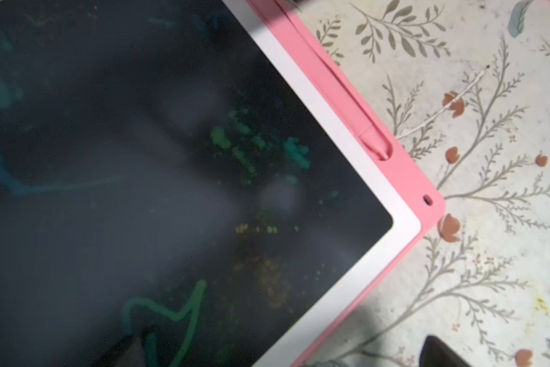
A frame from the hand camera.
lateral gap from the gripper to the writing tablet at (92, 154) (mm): 70 to the left
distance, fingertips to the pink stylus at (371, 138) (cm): 8.7
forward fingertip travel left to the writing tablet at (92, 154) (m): 0.039
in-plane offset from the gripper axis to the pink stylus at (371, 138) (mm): 40 to the right, 50 up
